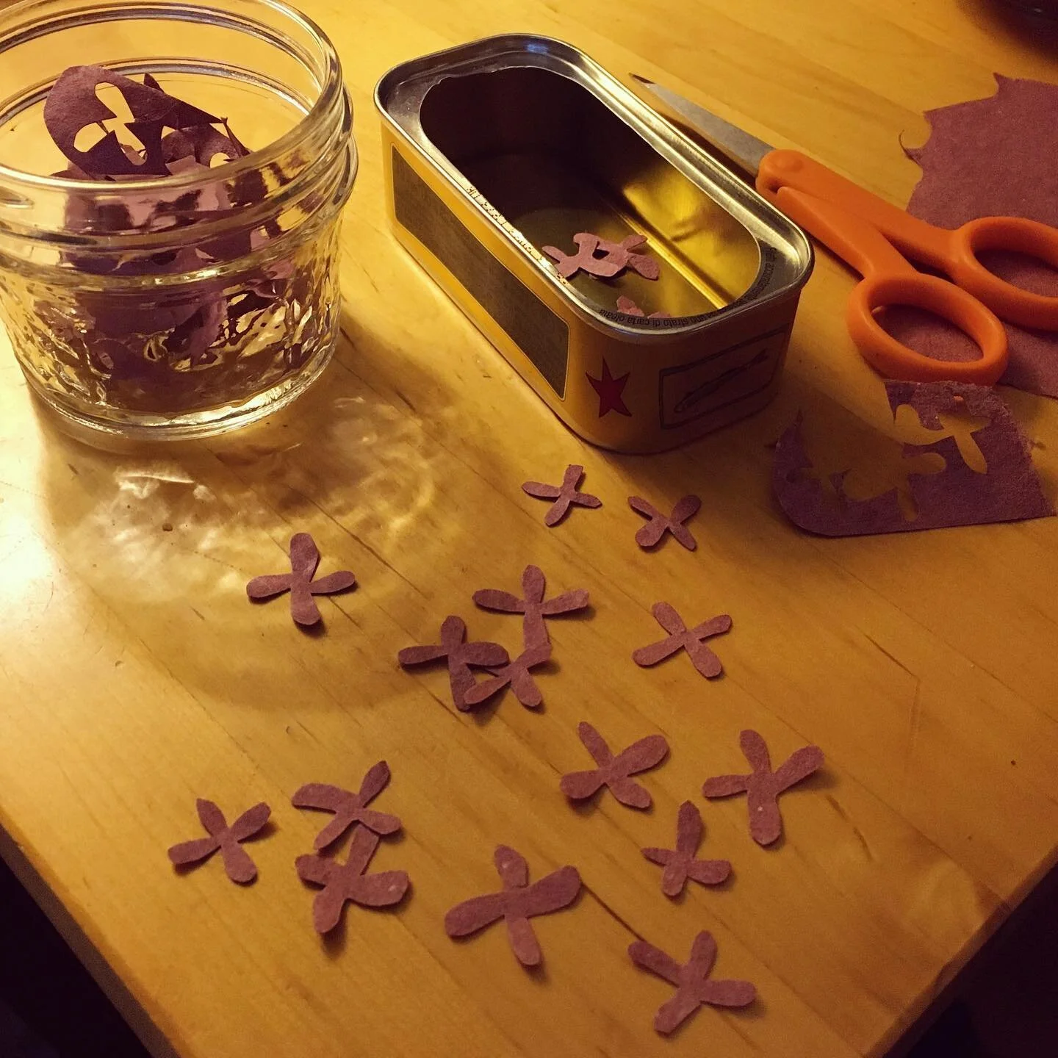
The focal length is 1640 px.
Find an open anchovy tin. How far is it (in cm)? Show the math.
Location: (613, 184)
Edge pixels: (398, 67), (763, 403)
Size in pixels = sqrt((763 - 398)**2 + (403 - 67)**2) = 496 px
Actual size ~ 10.5 cm
Depth = focal length * actual size / size in pixels = 1640 * 10.5 / 496 = 34.7 cm
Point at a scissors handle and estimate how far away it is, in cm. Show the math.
Location: (897, 291)
Edge pixels: (779, 189), (992, 384)
Size in pixels = sqrt((992 - 779)**2 + (384 - 189)**2) = 289 px
Actual size ~ 6.2 cm
Depth = focal length * actual size / size in pixels = 1640 * 6.2 / 289 = 35.2 cm
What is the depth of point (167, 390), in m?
0.32
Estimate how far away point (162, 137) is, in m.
0.33
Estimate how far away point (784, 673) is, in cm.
30.0
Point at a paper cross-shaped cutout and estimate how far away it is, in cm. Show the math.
Location: (516, 904)
Edge pixels: (449, 934), (580, 876)
Size in pixels = sqrt((580 - 449)**2 + (934 - 876)**2) = 143 px
Actual size ~ 2.4 cm
Depth = focal length * actual size / size in pixels = 1640 * 2.4 / 143 = 27.5 cm
